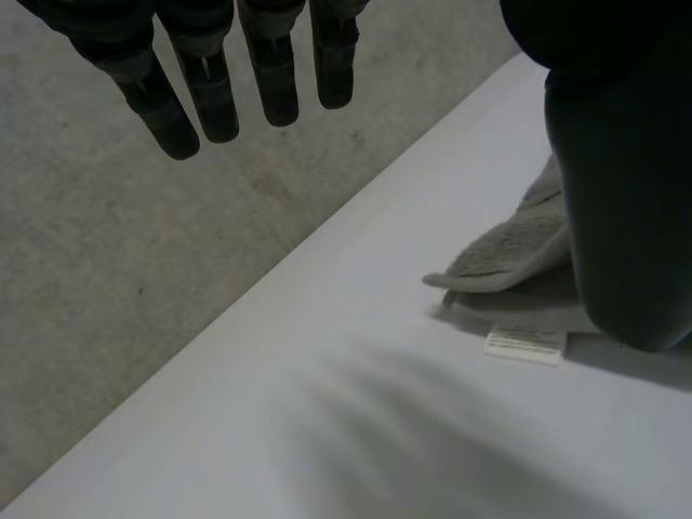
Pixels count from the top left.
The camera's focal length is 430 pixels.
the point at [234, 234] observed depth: 63.5 cm
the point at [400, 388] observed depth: 32.3 cm
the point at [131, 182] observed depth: 56.6 cm
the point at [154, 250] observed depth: 58.3 cm
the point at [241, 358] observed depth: 47.8 cm
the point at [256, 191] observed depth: 64.9 cm
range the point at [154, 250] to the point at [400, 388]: 41.8 cm
